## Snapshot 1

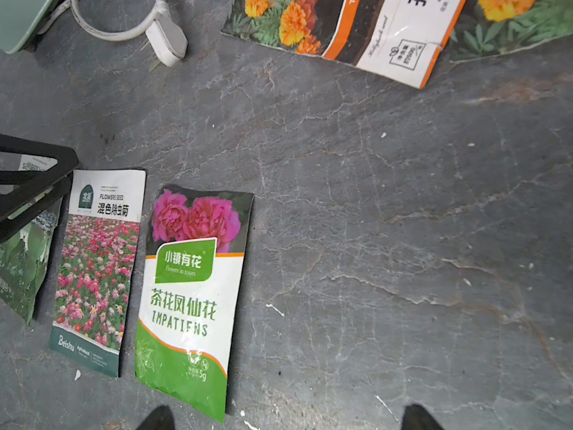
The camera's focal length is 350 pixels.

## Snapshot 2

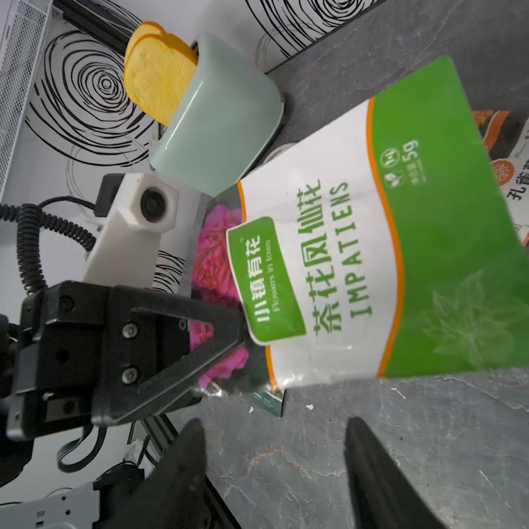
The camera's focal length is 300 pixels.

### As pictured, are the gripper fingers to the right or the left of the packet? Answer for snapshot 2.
left

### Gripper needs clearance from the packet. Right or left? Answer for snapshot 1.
right

